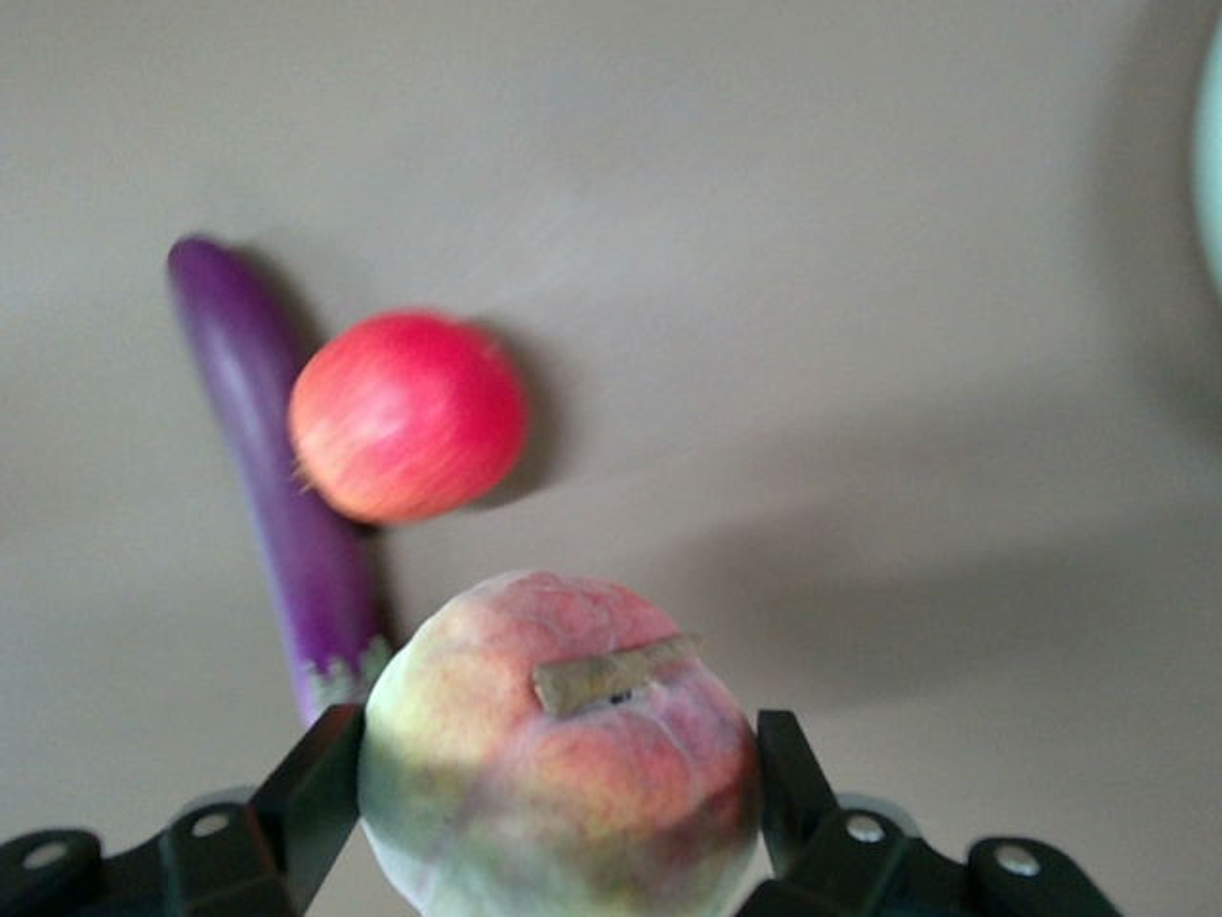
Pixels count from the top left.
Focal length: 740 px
| the fruit_width (inches) | 3.1 |
| camera depth of the fruit (inches) | 9.3 |
| measured depth of the eggplant (inches) | 11.2 |
